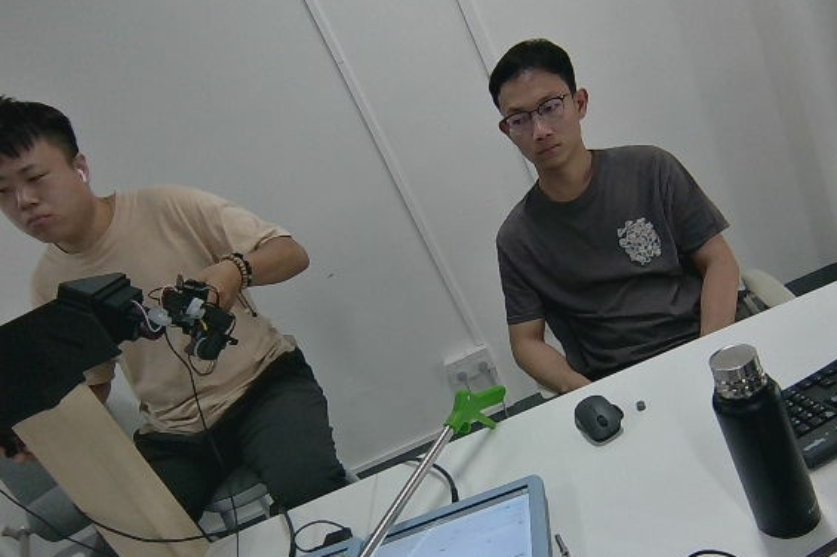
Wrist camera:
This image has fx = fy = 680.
(1) Which of the black bottle or the keyboard is the shorter distance from the camera?
Solution: The black bottle
(2) Estimate the black bottle's real width, not how big it looks in the image.
Solution: Approximately 6.4 centimeters
(3) Q: distance between the keyboard at (x=834, y=406) and the black bottle at (x=745, y=400)?
Solution: Approximately 25.9 centimeters
